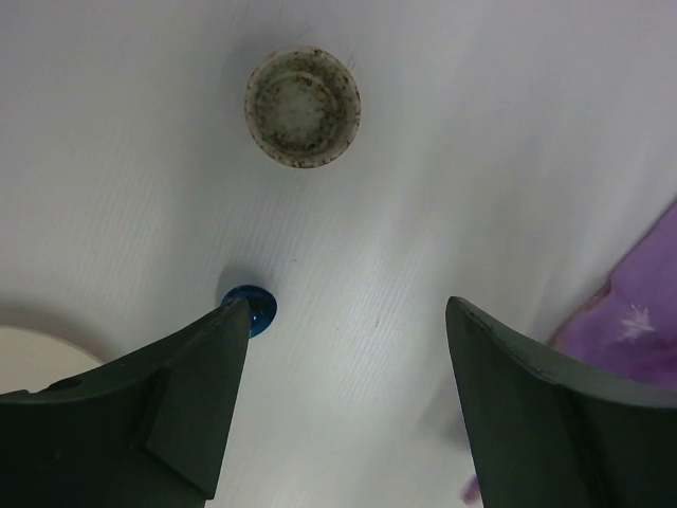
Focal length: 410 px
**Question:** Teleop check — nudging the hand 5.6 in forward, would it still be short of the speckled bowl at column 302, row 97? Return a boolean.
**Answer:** True

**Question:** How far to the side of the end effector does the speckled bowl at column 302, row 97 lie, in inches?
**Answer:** 1.2 in to the left

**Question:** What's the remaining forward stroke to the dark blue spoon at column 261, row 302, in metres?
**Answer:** 0.079 m

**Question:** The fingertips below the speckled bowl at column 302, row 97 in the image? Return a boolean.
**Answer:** True

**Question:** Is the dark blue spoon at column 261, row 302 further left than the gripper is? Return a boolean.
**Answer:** True

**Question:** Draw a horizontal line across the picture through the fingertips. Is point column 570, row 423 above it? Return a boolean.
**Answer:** False

